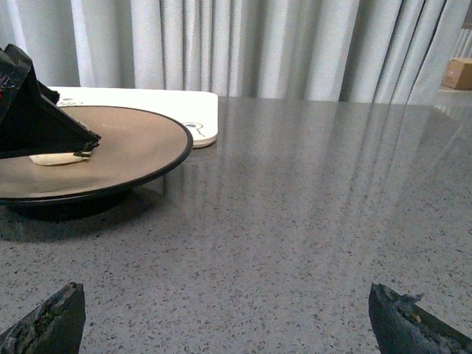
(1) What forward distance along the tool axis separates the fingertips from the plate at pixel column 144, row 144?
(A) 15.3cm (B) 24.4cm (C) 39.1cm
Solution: (B)
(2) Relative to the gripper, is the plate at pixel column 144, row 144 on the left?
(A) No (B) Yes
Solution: (B)
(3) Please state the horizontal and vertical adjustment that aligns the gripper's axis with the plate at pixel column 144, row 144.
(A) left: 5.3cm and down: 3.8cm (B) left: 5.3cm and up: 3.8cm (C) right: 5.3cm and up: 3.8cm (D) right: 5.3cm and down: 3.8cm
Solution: (A)
